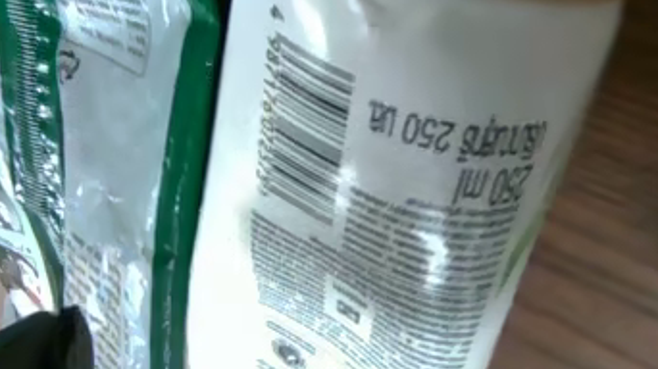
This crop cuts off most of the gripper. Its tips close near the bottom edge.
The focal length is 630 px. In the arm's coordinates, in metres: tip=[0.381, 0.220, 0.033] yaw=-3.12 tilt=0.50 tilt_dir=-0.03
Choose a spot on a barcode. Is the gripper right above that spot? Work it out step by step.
Barcode: at (312, 85)
Spot straight below the gripper: (381, 352)
Offset right in the image ≈ -0.006 m
Offset up in the image ≈ 0.044 m
Image right, in the arm's axes = (cos(yaw), sin(yaw)) = (cos(-3.12), sin(-3.12)) = (-1.000, -0.022)
Image up, in the arm's axes = (-sin(yaw), cos(yaw)) = (0.022, -1.000)
Move = offset right × image right + offset up × image up = -0.006 × (-1.000, -0.022) + 0.044 × (0.022, -1.000) = (0.007, -0.044) m
New position = tip + move = (0.381, 0.220) + (0.007, -0.044) = (0.388, 0.176) m
Length of the move = √(0.007² + (-0.044)²) = 0.045 m
Lined up (within 0.02 m)? 0.045 ≥ 0.02, so no
